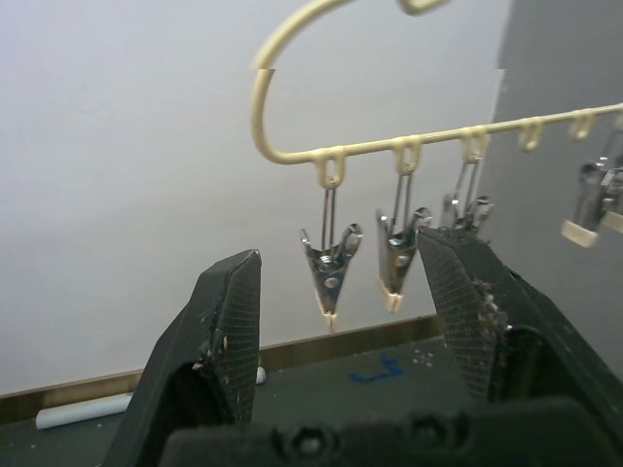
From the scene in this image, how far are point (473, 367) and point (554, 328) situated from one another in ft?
0.057

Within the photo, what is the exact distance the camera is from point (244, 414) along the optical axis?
0.252ft

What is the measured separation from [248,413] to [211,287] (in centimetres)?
2.8

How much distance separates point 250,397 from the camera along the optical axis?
8.3 centimetres

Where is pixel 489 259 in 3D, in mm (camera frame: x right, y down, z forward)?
(36, 6, 77)

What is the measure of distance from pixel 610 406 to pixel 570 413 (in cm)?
1.2

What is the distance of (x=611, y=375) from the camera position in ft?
0.193

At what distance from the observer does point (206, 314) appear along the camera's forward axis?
0.072m

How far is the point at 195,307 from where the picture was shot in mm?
75

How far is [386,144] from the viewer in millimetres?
248

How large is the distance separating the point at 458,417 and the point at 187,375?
0.043m

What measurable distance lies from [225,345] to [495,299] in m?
0.050

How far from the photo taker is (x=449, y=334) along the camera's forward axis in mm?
87

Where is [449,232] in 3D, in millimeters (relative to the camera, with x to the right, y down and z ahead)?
(34, 1, 94)

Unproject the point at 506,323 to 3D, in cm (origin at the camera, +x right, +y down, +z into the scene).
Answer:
(3.3, 1.6, 6.4)

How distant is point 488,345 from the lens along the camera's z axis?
67mm

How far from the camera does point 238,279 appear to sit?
83 mm
